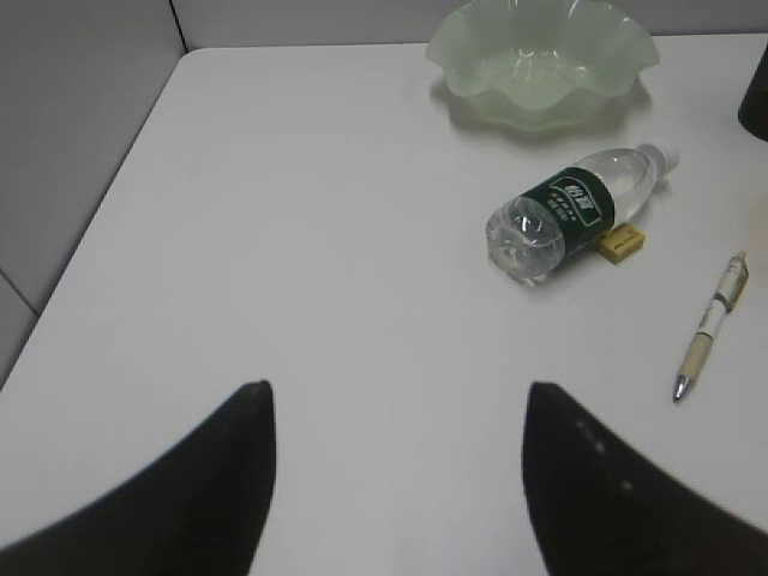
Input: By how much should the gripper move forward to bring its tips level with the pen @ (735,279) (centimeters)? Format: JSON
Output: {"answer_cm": 29}
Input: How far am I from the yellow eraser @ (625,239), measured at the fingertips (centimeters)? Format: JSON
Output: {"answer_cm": 38}
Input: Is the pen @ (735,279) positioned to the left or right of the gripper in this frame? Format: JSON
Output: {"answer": "right"}
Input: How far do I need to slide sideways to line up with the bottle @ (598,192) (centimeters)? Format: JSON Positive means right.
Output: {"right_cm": 15}
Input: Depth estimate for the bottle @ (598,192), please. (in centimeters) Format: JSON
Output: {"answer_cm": 43}
